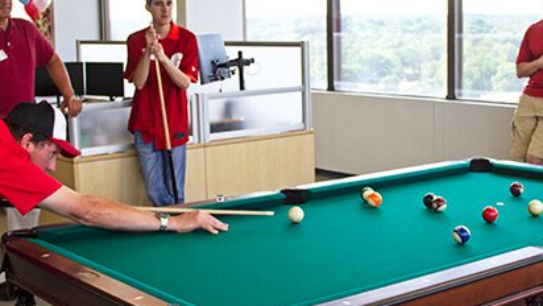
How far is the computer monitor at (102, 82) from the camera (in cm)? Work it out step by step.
Opposite edges: (85, 80), (124, 80)
Physical span ≈ 27.2 cm
Apparent span = 124 - 85 = 39 px
Focal length ≈ 940 px
Distance from the camera = focal length * physical span / apparent span = 940 * 27.2 / 39 = 655.6 cm
